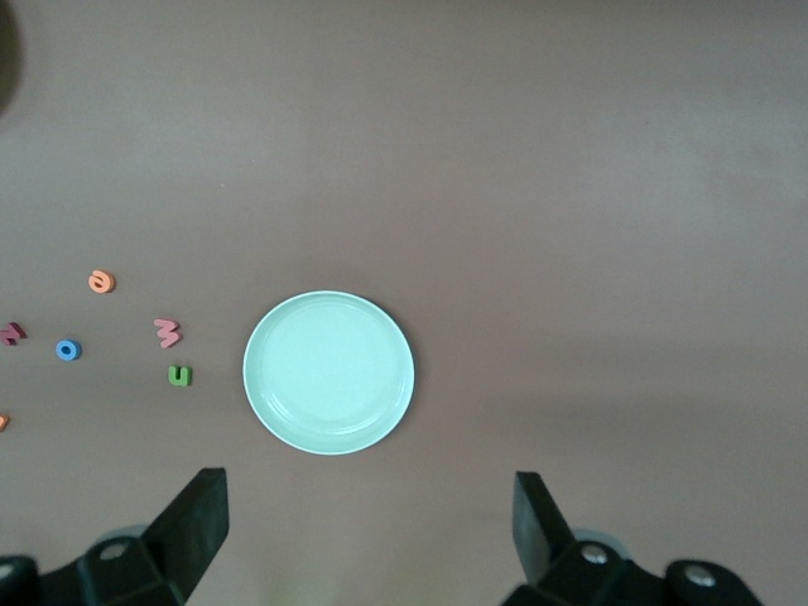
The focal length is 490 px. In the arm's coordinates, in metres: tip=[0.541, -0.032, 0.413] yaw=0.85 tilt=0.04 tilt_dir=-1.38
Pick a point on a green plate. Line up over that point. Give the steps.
Green plate: pixel (330, 371)
Going straight down, the gripper lands at: (403, 303)
Offset right in the picture: about -0.090 m
Offset up in the picture: about -0.081 m
Picture right, in the arm's axes = (cos(yaw), sin(yaw)) = (cos(0.85), sin(0.85)) = (0.660, 0.751)
Picture up, in the arm's axes = (-sin(yaw), cos(yaw)) = (-0.751, 0.660)
Move = offset right * picture right + offset up * picture up = -0.090 * (0.660, 0.751) + (-0.081) * (-0.751, 0.660) = (0.001, -0.121) m
Target = tip + move = (0.541, -0.032) + (0.001, -0.121) = (0.542, -0.153) m
Distance to move = sqrt(0.001^2 + (-0.121)^2) = 0.121 m
Lined up before the move (within 0.02 m)? 0.121 >= 0.02, so no
